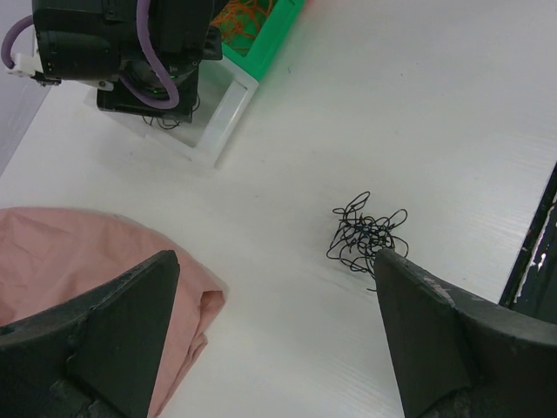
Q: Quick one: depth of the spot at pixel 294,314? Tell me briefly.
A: Around 39.3 cm.
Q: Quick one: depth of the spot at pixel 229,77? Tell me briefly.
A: Around 47.5 cm.
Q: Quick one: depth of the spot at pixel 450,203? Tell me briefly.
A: Around 37.2 cm.
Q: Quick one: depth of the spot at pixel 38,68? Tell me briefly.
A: Around 27.4 cm.
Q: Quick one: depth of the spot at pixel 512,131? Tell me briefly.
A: Around 37.0 cm.
